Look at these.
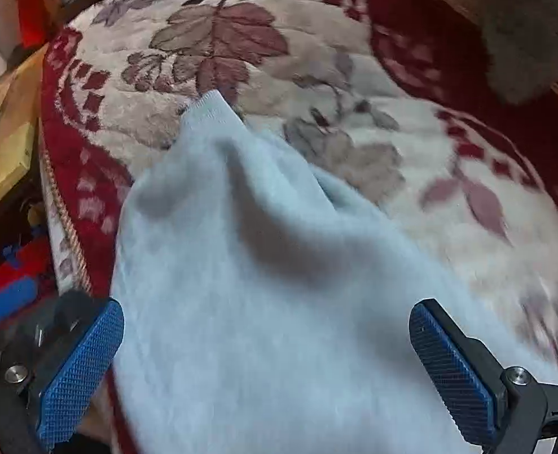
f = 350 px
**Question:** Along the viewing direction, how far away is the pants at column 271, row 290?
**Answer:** 188 mm

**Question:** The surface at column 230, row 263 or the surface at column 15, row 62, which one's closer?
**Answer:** The surface at column 230, row 263

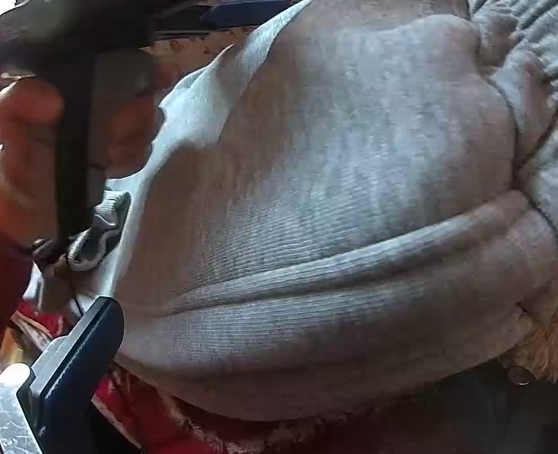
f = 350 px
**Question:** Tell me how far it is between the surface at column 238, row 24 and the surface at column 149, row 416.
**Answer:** 265 mm

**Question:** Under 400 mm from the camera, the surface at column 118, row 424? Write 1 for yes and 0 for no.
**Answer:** 1

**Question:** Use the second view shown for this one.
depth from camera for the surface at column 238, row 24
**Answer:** 203 mm

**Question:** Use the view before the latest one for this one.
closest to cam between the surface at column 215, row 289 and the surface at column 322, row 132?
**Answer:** The surface at column 215, row 289

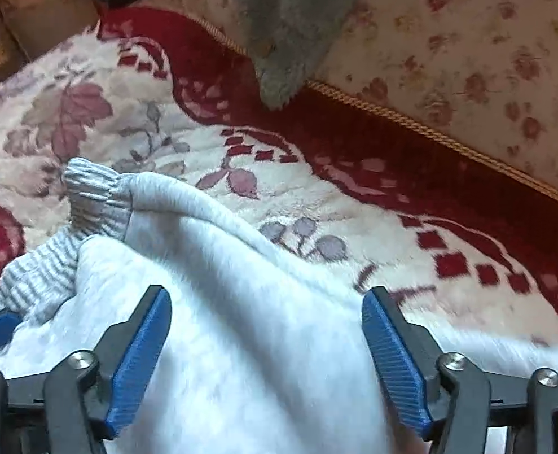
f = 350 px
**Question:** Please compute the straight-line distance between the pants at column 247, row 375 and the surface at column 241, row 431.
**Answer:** 22 mm

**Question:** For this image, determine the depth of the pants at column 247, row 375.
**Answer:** 118 mm

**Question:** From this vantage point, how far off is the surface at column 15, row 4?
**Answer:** 867 mm

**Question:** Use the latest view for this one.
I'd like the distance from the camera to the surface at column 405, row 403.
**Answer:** 78 mm

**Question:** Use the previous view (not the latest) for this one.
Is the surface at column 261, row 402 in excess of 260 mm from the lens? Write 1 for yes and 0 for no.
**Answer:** 0

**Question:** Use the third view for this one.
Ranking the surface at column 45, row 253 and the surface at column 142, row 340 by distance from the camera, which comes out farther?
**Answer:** The surface at column 45, row 253

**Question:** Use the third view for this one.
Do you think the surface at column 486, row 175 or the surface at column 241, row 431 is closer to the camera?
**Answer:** The surface at column 241, row 431

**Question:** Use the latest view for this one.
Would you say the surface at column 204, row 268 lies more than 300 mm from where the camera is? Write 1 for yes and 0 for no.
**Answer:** 0

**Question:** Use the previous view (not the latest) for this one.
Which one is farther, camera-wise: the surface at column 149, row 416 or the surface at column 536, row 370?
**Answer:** The surface at column 149, row 416

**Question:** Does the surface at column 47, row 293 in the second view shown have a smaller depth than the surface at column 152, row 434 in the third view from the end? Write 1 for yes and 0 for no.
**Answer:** 0

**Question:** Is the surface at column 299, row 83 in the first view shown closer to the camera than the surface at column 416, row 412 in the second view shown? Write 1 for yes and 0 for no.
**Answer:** 0

